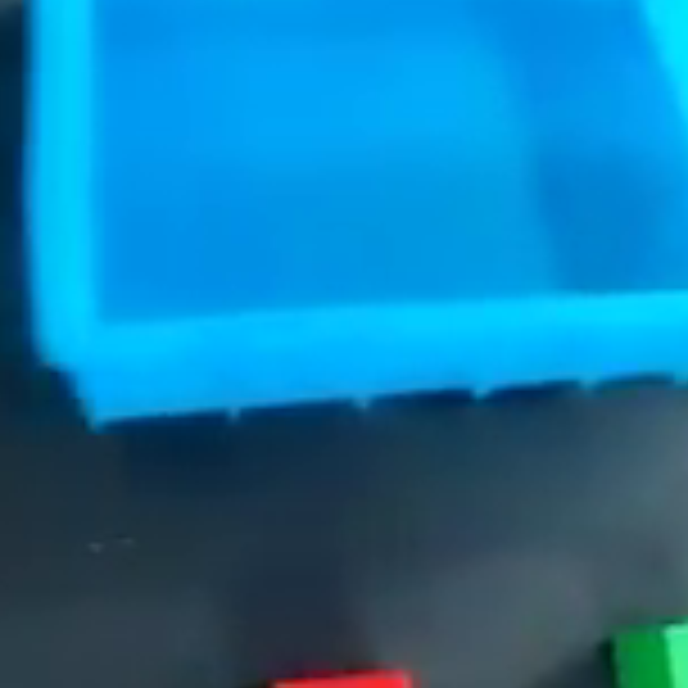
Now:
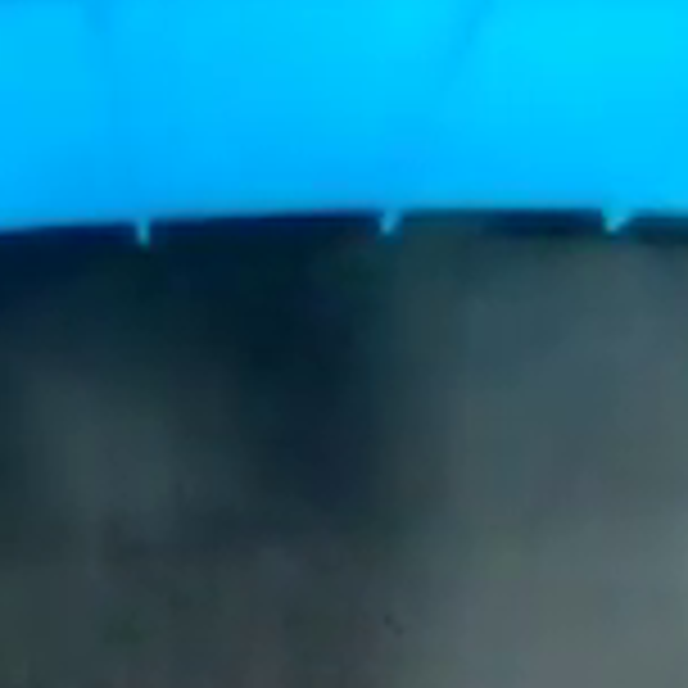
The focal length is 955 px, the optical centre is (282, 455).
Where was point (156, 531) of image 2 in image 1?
[254, 569]
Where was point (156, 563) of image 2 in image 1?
[255, 585]
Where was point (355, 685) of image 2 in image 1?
[358, 641]
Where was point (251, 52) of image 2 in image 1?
[316, 356]
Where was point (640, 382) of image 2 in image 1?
[496, 479]
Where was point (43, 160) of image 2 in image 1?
[201, 389]
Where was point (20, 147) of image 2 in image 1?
[194, 385]
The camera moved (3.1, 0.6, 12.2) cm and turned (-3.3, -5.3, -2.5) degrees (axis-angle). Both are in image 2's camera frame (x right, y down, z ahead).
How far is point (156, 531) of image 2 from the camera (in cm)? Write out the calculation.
Same point in image 1: (254, 569)
Lens distortion: small
Corrected for the turn = (254, 569) rotated by (3.3, 5.3, 2.5) degrees = (339, 514)
Shift in x = 339 - 156 = 183 px
Pixels from centre = 339 - 282 = 57 px
Depth = (focal length * move right - pixels from centre * move ahead) / shift = (955 * 3.1 - 57 * 12.2) / 183 = (2960.5 - 695.4) / 183 = 2265.1 / 183 = 12.4 cm
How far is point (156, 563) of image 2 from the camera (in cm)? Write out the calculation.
Same point in image 1: (255, 585)
Lens distortion: small
Corrected for the turn = (255, 585) rotated by (3.3, 5.3, 2.5) degrees = (339, 530)
Shift in x = 339 - 156 = 183 px
Pixels from centre = 339 - 282 = 57 px
Depth = (focal length * move right - pixels from centre * move ahead) / shift = (955 * 3.1 - 57 * 12.2) / 183 = (2960.5 - 695.4) / 183 = 2265.1 / 183 = 12.4 cm
